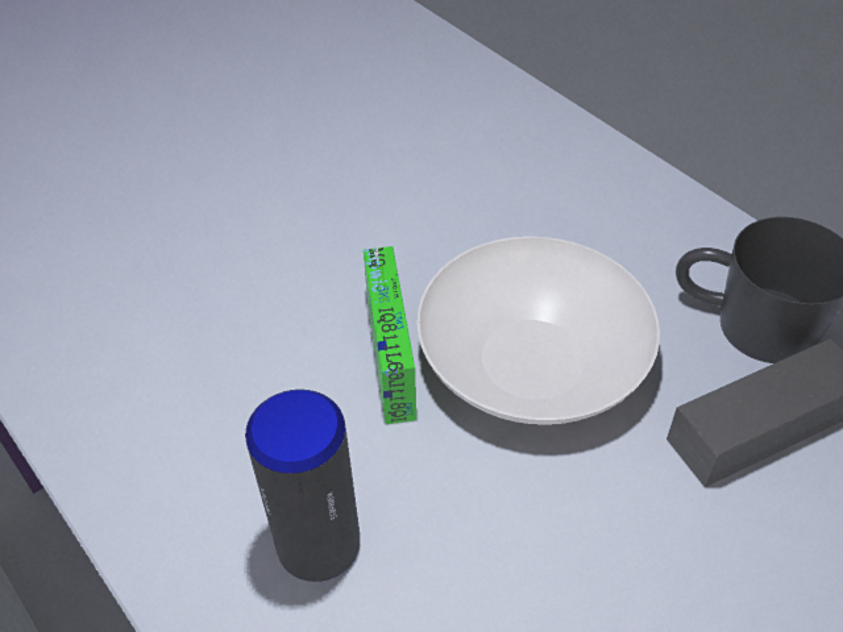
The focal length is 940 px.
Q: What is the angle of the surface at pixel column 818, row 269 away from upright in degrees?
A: 5°
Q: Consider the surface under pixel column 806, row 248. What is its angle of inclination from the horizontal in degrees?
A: 85°
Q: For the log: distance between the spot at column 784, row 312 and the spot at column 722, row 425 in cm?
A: 10 cm
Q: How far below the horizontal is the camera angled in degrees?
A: 49°
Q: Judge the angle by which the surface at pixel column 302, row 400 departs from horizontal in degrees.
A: 0°
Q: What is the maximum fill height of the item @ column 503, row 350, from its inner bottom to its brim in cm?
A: 4 cm
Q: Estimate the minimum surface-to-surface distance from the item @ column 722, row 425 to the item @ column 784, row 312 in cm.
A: 1 cm
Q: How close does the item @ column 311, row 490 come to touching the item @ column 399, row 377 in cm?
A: 7 cm
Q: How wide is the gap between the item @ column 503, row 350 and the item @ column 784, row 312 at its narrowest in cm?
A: 3 cm
